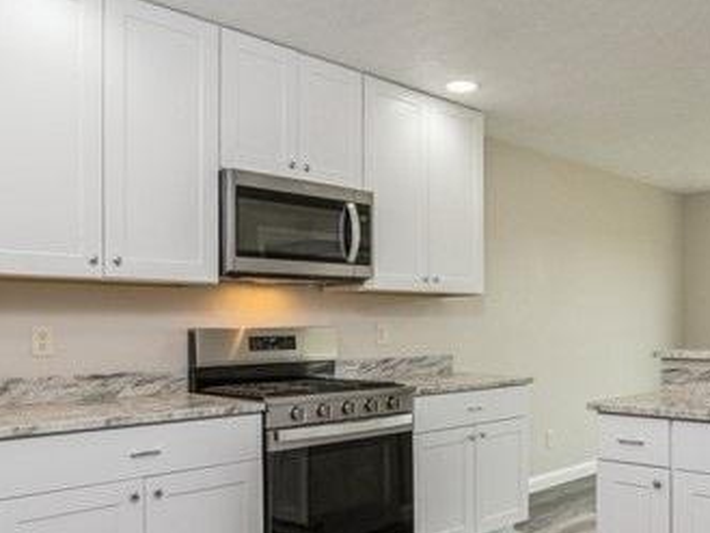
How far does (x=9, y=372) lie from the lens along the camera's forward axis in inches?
113

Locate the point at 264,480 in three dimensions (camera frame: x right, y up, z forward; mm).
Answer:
(-339, -817, 2838)

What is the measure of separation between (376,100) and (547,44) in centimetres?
88

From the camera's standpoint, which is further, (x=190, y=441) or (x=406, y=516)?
(x=406, y=516)

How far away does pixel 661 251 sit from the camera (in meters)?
6.48

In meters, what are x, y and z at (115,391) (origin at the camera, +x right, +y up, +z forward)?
(-0.95, -0.51, 3.08)

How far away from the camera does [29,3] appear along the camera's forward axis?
271 cm

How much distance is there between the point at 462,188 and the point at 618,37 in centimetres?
123

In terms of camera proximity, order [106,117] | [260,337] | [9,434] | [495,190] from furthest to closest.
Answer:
[495,190] → [260,337] → [106,117] → [9,434]

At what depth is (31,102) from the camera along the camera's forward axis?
270 cm

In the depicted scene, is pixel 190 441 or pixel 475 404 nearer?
pixel 190 441

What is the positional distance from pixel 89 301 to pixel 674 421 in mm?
2277

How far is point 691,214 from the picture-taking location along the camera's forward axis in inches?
267

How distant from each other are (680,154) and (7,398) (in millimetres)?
4487

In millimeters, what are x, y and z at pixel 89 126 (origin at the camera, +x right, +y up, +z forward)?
(-925, 489, 2809)

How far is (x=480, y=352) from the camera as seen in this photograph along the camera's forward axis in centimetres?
470

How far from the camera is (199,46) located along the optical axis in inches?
122

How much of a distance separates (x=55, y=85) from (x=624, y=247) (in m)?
4.65

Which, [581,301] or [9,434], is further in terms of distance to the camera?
[581,301]

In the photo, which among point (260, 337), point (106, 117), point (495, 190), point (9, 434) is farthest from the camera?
point (495, 190)

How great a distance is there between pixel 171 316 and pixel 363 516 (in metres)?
1.19

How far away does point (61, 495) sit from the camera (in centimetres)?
239

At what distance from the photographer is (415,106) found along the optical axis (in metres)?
3.88
